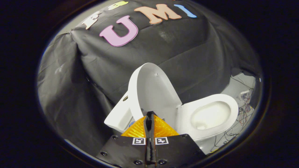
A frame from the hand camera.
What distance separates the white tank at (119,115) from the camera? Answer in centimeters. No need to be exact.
Roughly 22 centimeters.
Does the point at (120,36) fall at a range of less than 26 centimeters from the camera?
No.
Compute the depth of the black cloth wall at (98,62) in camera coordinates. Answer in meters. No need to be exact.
Roughly 0.52 meters.
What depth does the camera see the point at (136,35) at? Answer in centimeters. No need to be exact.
Roughly 44 centimeters.
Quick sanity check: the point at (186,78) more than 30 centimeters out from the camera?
Yes.
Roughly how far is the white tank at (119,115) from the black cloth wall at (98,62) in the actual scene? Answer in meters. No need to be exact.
Roughly 0.58 meters.
